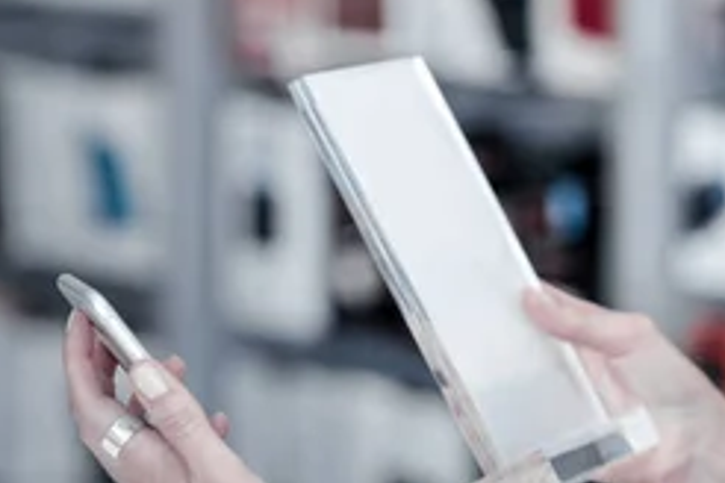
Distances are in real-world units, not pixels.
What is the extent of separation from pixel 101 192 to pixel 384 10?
2.48ft

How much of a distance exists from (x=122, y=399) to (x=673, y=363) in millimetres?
476

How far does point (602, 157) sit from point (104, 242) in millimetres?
1074

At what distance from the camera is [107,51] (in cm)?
511

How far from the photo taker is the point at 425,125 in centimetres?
171

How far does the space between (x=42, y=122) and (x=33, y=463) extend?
63cm

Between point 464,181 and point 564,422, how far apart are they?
0.58 feet

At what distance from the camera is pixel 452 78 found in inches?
164

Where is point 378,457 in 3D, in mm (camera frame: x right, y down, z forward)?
(27, 356, 4244)

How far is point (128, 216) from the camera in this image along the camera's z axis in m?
4.62

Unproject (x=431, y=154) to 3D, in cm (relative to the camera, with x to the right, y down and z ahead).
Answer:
(5, -6, 171)

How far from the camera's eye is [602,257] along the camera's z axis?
396 centimetres

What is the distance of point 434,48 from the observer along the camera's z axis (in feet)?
13.5

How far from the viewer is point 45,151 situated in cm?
470

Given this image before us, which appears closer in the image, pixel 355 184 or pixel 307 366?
pixel 355 184

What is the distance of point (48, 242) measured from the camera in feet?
15.6

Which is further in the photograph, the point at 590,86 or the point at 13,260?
the point at 13,260

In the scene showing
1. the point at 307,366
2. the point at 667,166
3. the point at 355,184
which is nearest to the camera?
the point at 355,184

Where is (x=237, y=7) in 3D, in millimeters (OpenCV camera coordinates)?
(-210, -393, 4327)

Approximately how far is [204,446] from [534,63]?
2552 millimetres

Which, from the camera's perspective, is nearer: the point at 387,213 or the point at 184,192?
the point at 387,213

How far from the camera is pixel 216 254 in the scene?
441 centimetres

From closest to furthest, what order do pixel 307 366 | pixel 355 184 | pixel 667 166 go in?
1. pixel 355 184
2. pixel 667 166
3. pixel 307 366
